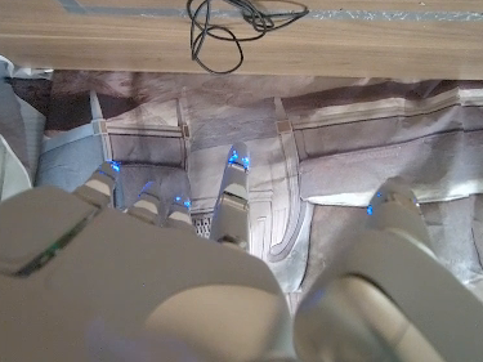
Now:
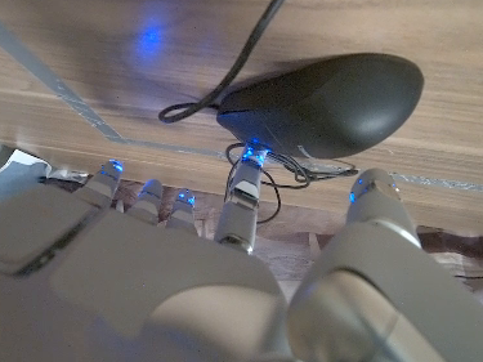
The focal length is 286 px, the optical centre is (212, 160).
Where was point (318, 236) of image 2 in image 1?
[283, 99]
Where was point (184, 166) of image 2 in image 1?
[150, 37]
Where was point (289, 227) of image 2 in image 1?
[256, 95]
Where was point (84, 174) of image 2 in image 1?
[49, 70]
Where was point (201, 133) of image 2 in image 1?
out of view
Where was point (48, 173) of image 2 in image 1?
[11, 72]
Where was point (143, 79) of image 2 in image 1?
out of view
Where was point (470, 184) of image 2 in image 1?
[405, 12]
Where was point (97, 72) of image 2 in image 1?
out of view
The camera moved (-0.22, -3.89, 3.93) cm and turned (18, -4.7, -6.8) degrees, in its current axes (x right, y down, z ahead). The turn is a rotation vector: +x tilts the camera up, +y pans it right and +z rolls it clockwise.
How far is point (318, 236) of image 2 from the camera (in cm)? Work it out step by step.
In image 1: (283, 99)
Lens distortion: small, but non-square pixels can throw off triangulation
Depth by eye ~ 49.8 cm
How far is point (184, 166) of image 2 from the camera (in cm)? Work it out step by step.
In image 1: (150, 37)
Lens distortion: small, but non-square pixels can throw off triangulation
Depth by eye ~ 36.5 cm
